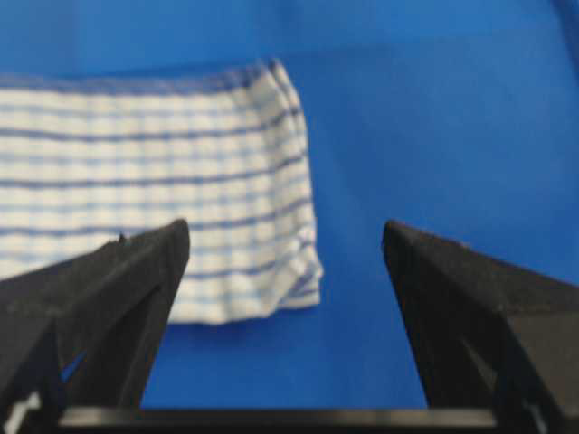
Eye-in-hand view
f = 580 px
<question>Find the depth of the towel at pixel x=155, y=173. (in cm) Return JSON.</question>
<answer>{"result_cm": 29.9}</answer>
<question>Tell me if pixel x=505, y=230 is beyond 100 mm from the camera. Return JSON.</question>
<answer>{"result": true}</answer>
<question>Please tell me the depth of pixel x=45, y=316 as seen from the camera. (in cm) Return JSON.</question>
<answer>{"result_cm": 9.2}</answer>
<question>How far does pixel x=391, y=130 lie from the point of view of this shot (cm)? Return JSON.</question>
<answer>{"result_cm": 32.4}</answer>
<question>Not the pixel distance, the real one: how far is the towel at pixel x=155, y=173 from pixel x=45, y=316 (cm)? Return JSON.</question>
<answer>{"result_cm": 21.2}</answer>
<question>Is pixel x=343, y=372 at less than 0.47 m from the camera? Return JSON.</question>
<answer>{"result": true}</answer>
